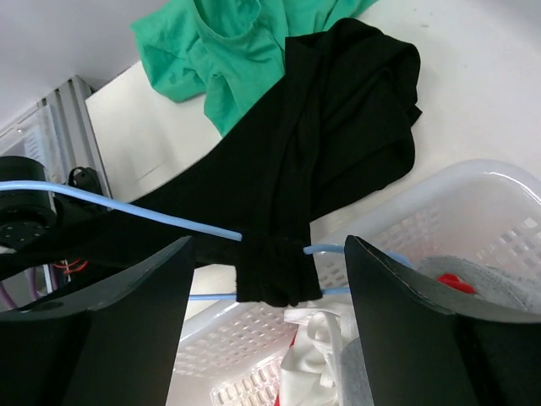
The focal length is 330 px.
which direction should the gripper slide sideways so it gets closer to the white cloth @ <327, 325>?
right
Going by the picture alone, is the white basket @ <476, 211> up or down from the white cloth @ <327, 325>? One word.
up
Imagine someone sliding the white basket @ <476, 211> over to the white cloth @ <327, 325>. Right or left, in the image?
left
Can you tell me whether moving the gripper 0.05 m forward would leave its fingertips short of the white basket @ <476, 211>? (yes/no)
Yes
